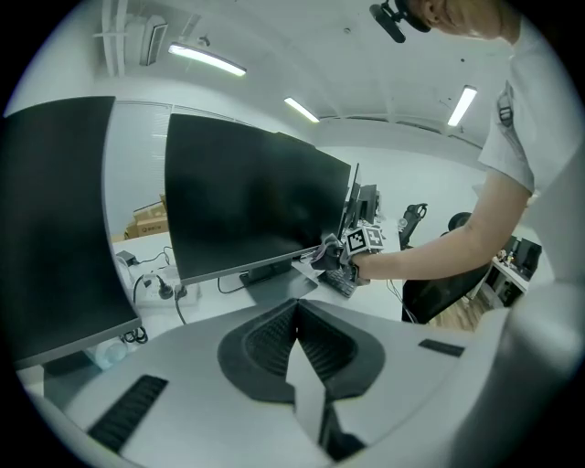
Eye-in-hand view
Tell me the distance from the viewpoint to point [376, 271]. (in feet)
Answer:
1.0 feet
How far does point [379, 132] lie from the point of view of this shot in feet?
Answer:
9.9 feet
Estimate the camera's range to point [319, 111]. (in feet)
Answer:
11.4 feet
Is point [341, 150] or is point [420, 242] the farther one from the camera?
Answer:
point [341, 150]
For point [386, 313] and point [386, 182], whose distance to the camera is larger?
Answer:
point [386, 182]
